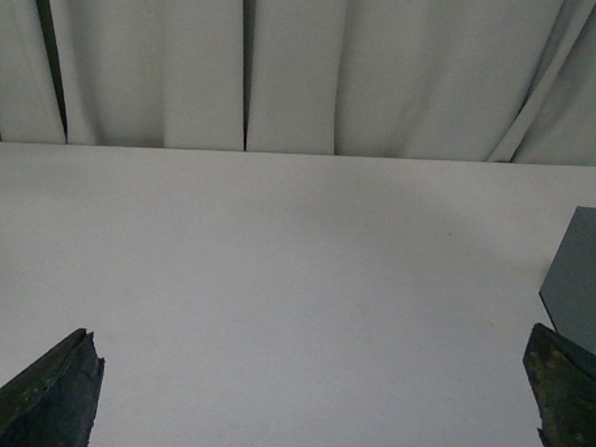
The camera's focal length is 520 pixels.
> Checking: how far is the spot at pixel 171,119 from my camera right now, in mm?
586 mm.
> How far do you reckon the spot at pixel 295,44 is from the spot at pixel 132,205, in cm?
23.1 cm.
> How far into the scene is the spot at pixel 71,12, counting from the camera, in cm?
50.4 cm.
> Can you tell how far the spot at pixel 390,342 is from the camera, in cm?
38.5 cm.
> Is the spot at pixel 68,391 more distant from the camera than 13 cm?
No.
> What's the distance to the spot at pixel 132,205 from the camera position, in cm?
51.7 cm.
